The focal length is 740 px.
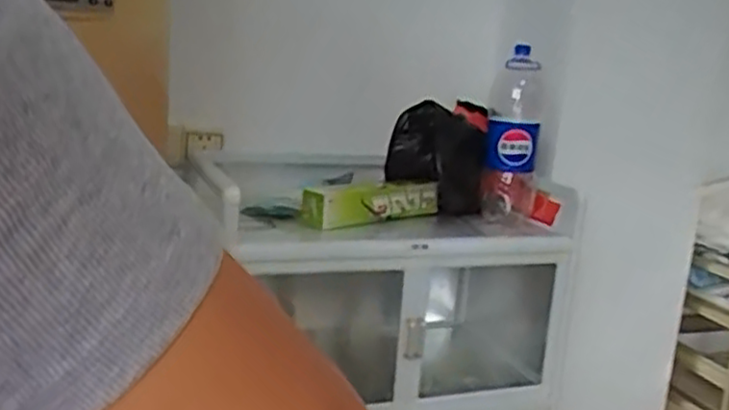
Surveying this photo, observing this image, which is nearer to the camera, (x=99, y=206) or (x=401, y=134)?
(x=99, y=206)

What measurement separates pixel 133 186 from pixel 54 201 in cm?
2.6

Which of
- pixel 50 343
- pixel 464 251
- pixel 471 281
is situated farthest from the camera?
pixel 471 281

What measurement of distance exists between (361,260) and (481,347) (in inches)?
19.20

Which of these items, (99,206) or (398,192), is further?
(398,192)

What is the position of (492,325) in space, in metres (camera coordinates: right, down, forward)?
(0.275, 0.258, 1.572)

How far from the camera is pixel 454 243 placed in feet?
4.061

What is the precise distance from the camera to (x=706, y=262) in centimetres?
164.7

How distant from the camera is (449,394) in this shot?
4.338 ft

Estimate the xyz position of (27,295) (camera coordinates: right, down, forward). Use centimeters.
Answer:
(-8.7, 2.3, 19.0)

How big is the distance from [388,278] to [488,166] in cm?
26.8

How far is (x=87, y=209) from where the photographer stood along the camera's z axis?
0.655 feet

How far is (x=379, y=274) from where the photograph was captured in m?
1.236

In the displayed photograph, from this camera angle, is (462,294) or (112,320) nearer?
(112,320)

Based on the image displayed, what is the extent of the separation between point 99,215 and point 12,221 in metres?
0.024

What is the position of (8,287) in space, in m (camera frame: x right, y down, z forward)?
(-0.090, 0.021, 0.186)

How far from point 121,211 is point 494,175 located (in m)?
1.137

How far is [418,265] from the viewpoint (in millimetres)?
1185

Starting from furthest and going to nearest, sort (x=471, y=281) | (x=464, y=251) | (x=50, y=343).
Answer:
1. (x=471, y=281)
2. (x=464, y=251)
3. (x=50, y=343)

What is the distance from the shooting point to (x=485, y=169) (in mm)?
1295

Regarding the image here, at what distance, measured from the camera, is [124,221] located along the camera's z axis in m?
0.208

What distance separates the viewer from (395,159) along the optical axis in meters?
1.359

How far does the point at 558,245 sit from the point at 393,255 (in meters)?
0.296
